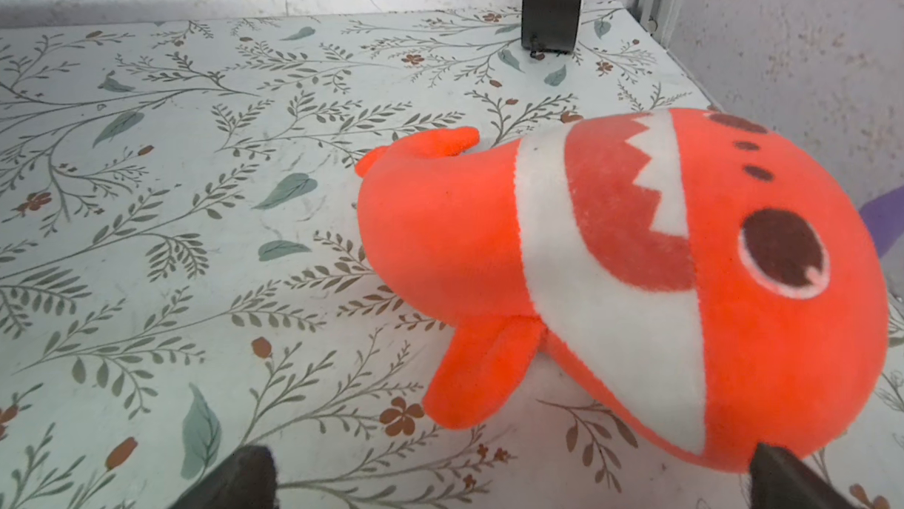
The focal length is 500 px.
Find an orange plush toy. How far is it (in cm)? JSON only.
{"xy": [623, 276], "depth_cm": 13.7}
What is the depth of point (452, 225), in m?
0.168
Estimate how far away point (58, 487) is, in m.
0.159
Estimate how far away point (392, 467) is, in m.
0.170
